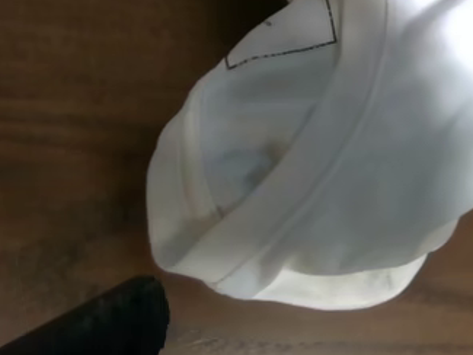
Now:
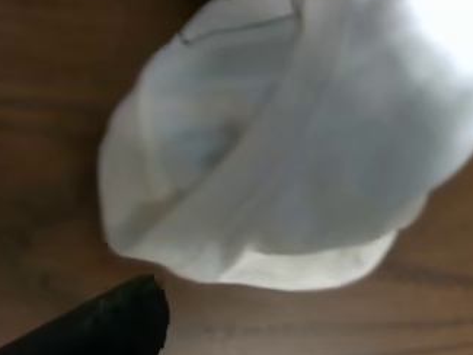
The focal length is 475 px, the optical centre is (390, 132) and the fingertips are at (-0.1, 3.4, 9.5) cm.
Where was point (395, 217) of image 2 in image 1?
[428, 239]
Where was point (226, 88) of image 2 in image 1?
[267, 111]
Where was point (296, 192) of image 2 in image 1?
[333, 213]
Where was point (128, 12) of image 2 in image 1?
[176, 36]
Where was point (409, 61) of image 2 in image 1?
[443, 89]
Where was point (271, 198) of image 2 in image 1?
[308, 218]
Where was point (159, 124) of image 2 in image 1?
[204, 144]
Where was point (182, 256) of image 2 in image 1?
[221, 273]
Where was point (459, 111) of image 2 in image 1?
out of view
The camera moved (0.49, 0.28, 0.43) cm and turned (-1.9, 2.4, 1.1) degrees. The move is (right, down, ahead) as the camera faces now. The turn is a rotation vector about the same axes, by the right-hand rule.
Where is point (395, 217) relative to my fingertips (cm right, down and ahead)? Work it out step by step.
Match in image 1: (428, 239)
Lens distortion: small
With the camera's turn undone = (428, 239) rotated by (1.9, -2.4, -1.1) degrees = (410, 222)
Shift in x = 410 - 395 = 15 px
Pixels from centre = 410 - 390 = 20 px
Depth = (focal length × move right - pixels from centre × move ahead) / shift = (475 × 0.49 - 20 × 0.43) / 15 = (232.75 - 8.6) / 15 = 224.15 / 15 = 14.9 cm
Right of the camera = (x - centre x) × depth / focal length = (395 - 390) × 14.9 / 475 = 0.2 cm
Down from the camera = (y - centre y) × depth / focal length = (217 - 132) × 14.9 / 475 = 2.7 cm
Offset = (right, down, depth) - fingertips = (0.2, 2.7, 14.9) - (-0.1, 3.4, 9.5) = (0.3, -0.7, 5.4) cm
Would the fingertips close on that exact spot? no
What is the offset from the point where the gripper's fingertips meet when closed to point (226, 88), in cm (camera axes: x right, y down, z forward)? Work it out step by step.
Match in image 1: (267, 111)
Lens distortion: small
With the camera's turn undone = (267, 111) rotated by (1.9, -2.4, -1.1) degrees = (245, 97)
Shift in x = 245 - 226 = 19 px
Pixels from centre = 245 - 390 = -145 px
Depth = (focal length × move right - pixels from centre × move ahead) / shift = (475 × 0.49 - (-145) × 0.43) / 19 = (232.75 - (-62.35)) / 19 = 295.1 / 19 = 15.5 cm
Right of the camera = (x - centre x) × depth / focal length = (226 - 390) × 15.5 / 475 = -5.4 cm
Down from the camera = (y - centre y) × depth / focal length = (88 - 132) × 15.5 / 475 = -1.4 cm
Offset = (right, down, depth) - fingertips = (-5.4, -1.4, 15.5) - (-0.1, 3.4, 9.5) = (-5.3, -4.8, 6.0) cm
Would the fingertips close on that exact spot? no
